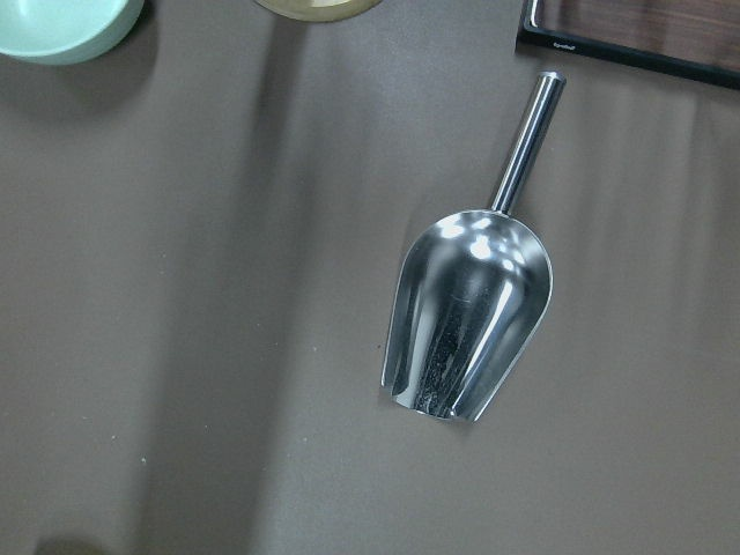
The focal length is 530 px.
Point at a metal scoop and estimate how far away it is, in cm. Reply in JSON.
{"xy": [476, 276], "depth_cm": 35.9}
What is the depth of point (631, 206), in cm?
38.8
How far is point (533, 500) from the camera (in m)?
0.378
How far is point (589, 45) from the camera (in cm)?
38.4
